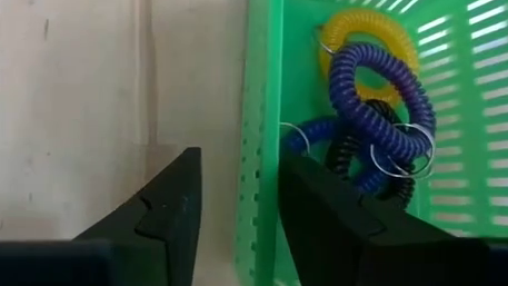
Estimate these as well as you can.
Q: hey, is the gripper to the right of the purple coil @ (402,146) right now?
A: no
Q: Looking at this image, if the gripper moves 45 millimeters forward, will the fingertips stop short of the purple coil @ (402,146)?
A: no
